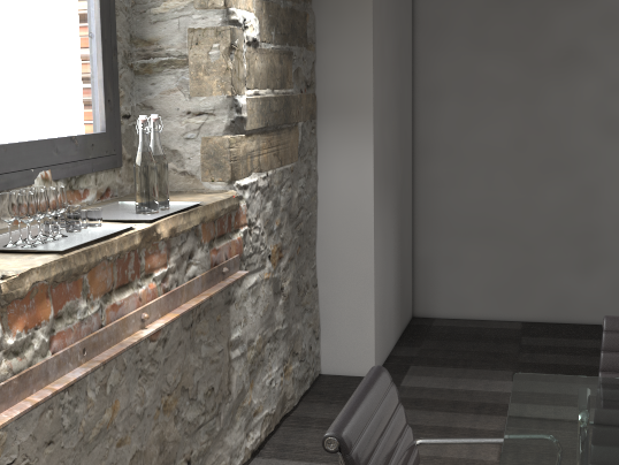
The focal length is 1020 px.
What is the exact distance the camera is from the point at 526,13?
6.03 metres

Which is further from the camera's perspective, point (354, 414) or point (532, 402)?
point (532, 402)

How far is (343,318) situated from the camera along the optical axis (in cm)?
512

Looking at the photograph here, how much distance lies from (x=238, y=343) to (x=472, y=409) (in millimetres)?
1349

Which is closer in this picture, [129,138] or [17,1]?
[17,1]

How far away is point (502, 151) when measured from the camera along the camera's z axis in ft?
20.3

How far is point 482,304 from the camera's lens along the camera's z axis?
20.8 ft

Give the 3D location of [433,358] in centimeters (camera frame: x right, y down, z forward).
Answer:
(65, 67, 547)

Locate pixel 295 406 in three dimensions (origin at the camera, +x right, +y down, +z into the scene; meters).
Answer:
(-0.07, 0.80, 4.66)

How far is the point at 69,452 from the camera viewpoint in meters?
2.46

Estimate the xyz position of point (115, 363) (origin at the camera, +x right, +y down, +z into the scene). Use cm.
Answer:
(-52, 35, 271)

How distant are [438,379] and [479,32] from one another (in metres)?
2.18

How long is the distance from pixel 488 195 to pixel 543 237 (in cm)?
41

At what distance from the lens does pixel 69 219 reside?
268 centimetres

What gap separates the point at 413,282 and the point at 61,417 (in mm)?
4187

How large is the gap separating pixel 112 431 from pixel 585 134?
4.11 metres

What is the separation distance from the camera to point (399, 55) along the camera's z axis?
5728 mm

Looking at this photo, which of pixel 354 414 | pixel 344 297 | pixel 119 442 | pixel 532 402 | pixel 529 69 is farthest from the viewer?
pixel 529 69

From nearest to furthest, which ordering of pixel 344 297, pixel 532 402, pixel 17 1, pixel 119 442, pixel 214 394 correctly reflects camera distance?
pixel 532 402
pixel 119 442
pixel 17 1
pixel 214 394
pixel 344 297

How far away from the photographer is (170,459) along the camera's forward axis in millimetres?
3167

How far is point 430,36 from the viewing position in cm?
617

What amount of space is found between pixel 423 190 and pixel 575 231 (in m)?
0.92

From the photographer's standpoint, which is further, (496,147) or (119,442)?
(496,147)
